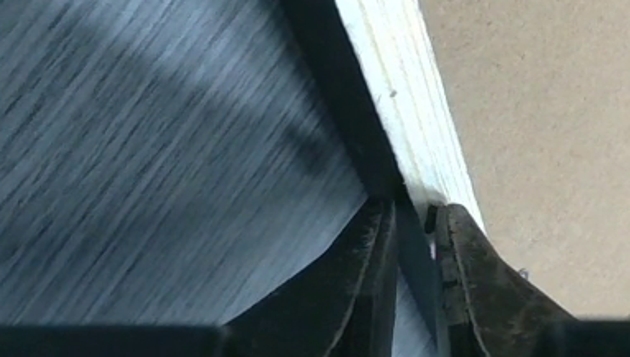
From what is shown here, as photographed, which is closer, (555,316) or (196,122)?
(555,316)

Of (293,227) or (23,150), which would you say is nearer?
(23,150)

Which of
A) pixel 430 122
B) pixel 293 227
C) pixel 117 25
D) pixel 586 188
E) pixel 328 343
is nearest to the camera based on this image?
pixel 328 343

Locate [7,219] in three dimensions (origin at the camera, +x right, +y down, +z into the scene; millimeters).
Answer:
(-46, 6, 116)

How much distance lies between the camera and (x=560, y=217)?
0.653 ft

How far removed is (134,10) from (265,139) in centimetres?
3.7

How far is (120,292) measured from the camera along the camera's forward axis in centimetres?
13.5

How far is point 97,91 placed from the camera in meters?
0.114

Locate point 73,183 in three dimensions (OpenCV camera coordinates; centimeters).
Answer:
(-3.8, 0.1, 12.0)

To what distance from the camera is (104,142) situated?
0.119m

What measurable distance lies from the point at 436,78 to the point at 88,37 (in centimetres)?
5.8

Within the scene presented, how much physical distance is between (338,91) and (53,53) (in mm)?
48

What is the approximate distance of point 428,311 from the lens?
0.191m

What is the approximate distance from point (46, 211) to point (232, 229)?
0.118 ft

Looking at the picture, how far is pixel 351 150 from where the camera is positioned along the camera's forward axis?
15.0cm

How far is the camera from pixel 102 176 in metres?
0.122

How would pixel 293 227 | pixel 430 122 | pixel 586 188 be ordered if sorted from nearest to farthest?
pixel 430 122 < pixel 293 227 < pixel 586 188

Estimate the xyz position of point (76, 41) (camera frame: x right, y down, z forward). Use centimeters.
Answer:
(-3.4, -2.0, 10.8)

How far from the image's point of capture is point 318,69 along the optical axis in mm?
133

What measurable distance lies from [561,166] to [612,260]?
2.67 inches

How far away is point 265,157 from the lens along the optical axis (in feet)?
0.458

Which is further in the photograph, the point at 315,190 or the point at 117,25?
the point at 315,190

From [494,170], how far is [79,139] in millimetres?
95
